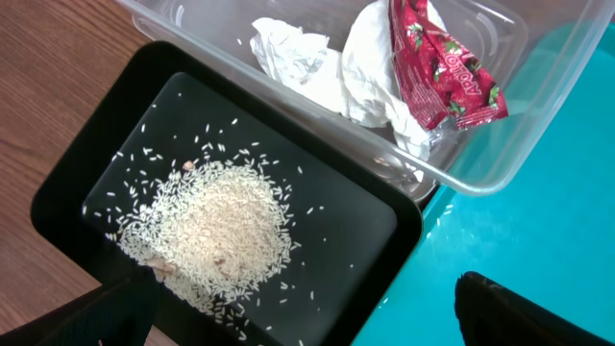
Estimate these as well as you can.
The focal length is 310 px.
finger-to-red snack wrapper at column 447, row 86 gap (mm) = 175
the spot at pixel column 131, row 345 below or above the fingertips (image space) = below
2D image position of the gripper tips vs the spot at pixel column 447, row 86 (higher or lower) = lower
